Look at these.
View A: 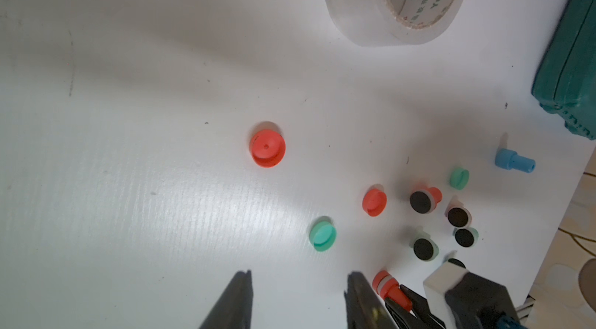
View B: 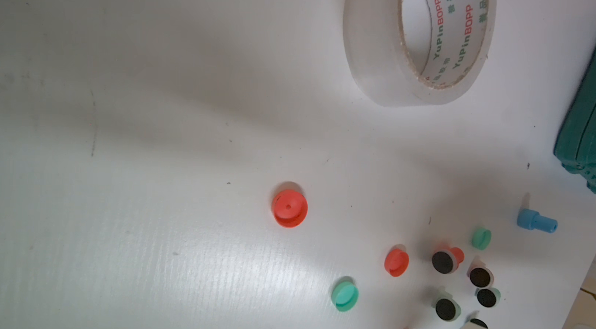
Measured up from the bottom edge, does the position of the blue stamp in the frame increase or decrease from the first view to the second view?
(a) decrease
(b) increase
a
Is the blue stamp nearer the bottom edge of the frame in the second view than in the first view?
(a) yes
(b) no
a
